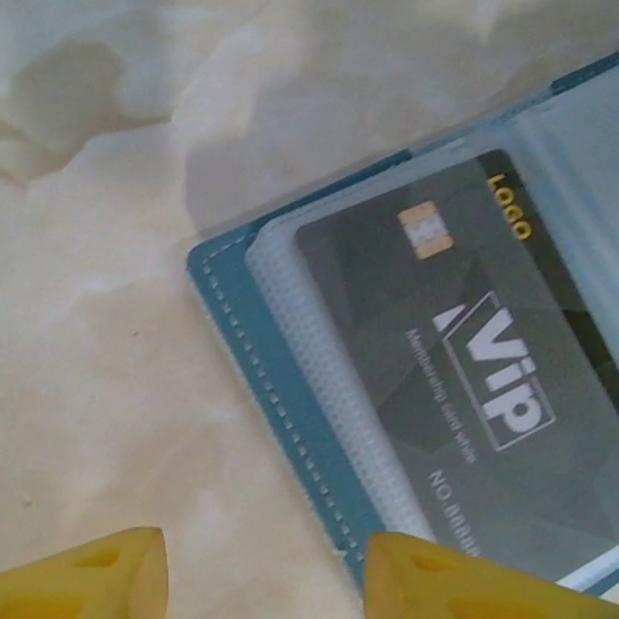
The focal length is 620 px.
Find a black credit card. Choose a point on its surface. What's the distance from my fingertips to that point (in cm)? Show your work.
Where the fingertips would meet: pixel (266, 561), depth ≈ 9.4 cm
Black credit card: pixel (529, 456), depth ≈ 12.5 cm
Ahead = object depth - fingertip depth = 12.5 - 9.4 = 3.1 cm
Right of the fingertips ≈ 5.4 cm
Down from the fingertips ≈ -1.0 cm
Total distance = √(ahead² + right² + down²) = √(3.1² + 5.4² + (-1.0)²) = 6.3 cm
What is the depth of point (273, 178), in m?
0.140
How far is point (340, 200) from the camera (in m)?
0.127
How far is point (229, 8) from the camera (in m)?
0.146
